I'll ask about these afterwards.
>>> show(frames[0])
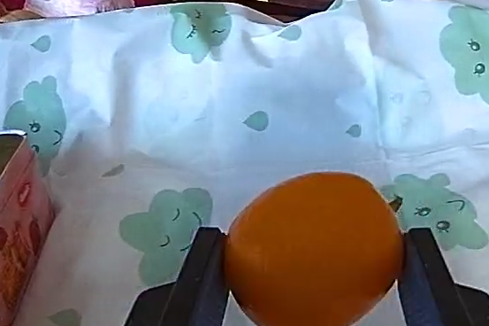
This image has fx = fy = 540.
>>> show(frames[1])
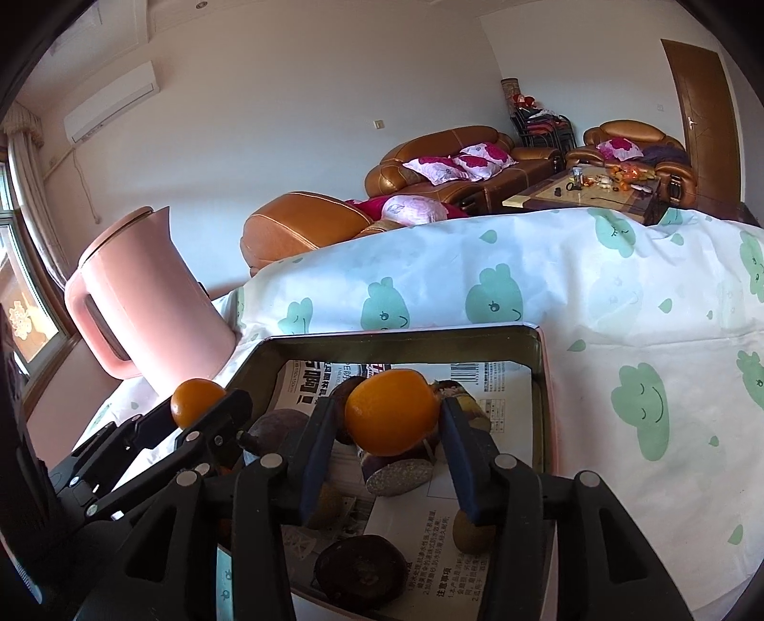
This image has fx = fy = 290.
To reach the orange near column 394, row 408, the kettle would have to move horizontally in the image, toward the right.
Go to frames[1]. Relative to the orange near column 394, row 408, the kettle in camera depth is farther.
